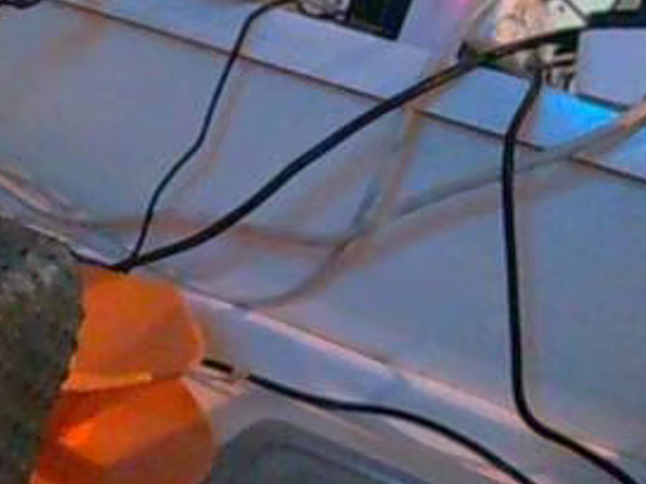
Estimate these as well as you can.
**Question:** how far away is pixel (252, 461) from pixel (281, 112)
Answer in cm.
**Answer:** 21.7

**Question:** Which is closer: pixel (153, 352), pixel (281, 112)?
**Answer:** pixel (153, 352)

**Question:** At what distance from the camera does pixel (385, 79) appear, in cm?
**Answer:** 57.5

